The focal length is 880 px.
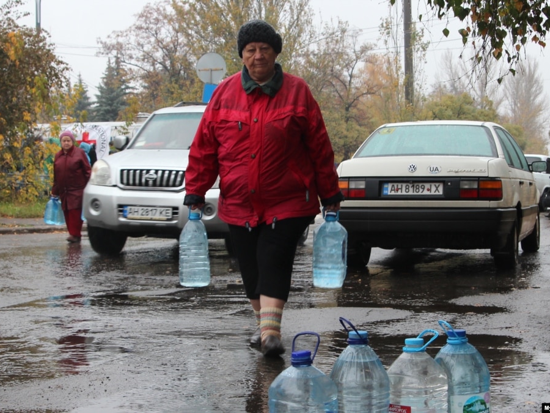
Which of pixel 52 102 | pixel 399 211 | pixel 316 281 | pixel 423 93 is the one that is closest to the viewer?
pixel 316 281

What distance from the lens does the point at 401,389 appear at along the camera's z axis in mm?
3332

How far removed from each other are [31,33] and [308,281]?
16.9m

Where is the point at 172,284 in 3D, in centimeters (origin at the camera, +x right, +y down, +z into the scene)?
(-102, 77, 877)

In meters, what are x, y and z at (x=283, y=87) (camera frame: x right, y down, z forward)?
(0.05, -0.70, 5.22)

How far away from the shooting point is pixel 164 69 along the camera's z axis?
5750cm

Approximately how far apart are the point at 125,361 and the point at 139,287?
11.2 feet

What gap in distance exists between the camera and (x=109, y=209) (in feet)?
35.8

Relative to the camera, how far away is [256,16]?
41.6 m

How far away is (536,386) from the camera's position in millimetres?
4403

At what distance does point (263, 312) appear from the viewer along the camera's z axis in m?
5.23

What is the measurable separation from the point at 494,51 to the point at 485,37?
17 cm

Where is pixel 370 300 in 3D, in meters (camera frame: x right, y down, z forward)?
(0.81, 0.80, 7.50)

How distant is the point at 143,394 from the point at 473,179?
517 cm

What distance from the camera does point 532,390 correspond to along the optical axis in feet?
14.2

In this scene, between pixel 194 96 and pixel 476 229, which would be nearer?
pixel 476 229

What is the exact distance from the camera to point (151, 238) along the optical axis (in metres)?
15.9

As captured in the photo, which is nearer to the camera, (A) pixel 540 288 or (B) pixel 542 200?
(A) pixel 540 288

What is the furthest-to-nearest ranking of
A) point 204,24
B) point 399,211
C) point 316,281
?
1. point 204,24
2. point 399,211
3. point 316,281

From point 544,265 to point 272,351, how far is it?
5937mm

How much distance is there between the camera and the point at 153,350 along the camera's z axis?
18.0 feet

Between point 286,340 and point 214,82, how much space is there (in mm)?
12637
